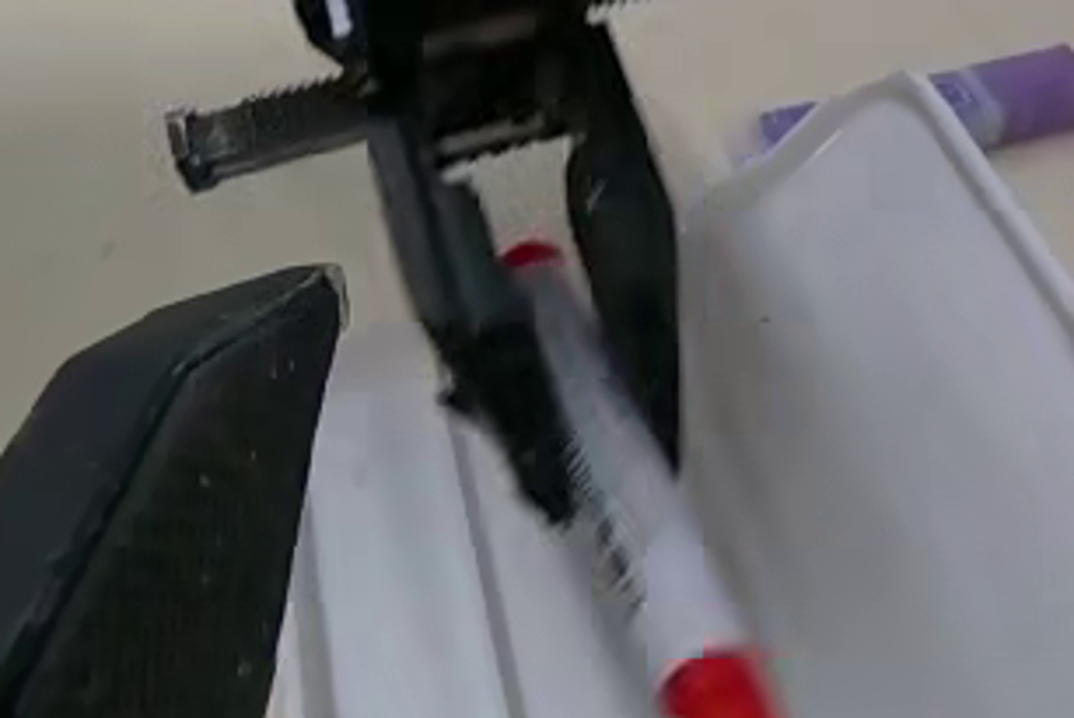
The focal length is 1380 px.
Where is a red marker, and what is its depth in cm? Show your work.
Location: (652, 572)
Endpoints: (622, 615), (713, 570)
Apparent span = √((713 - 622)² + (615 - 570)²) = 102 px
Actual span ≈ 1.5 cm
Distance = focal length × actual span / apparent span = 1380 × 1.5 / 102 = 20.3 cm
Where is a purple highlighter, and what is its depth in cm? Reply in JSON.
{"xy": [1019, 99], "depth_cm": 40.3}
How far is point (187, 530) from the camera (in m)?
0.072
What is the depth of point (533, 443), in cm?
21.4
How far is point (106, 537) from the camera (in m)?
0.064
